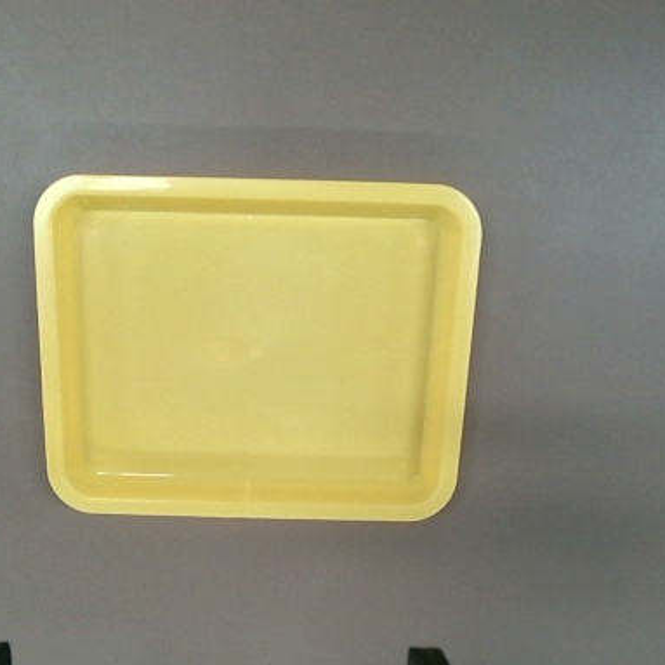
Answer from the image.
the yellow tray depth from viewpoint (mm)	545
